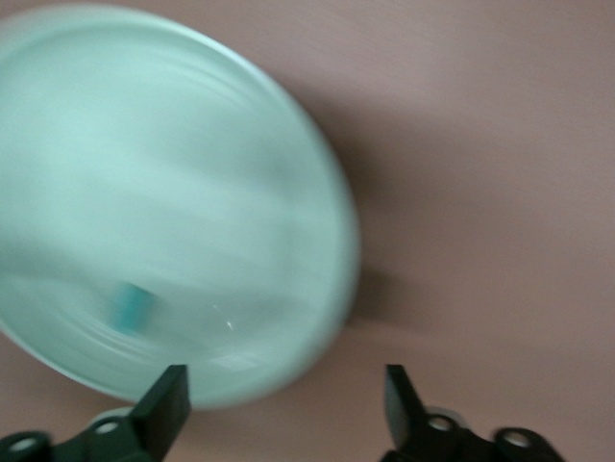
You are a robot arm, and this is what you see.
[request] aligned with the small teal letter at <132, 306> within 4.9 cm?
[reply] no
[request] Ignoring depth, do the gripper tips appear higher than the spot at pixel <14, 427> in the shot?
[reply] yes
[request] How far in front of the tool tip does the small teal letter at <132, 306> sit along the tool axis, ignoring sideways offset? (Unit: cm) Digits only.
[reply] 5
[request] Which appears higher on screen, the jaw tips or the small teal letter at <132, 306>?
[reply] the small teal letter at <132, 306>
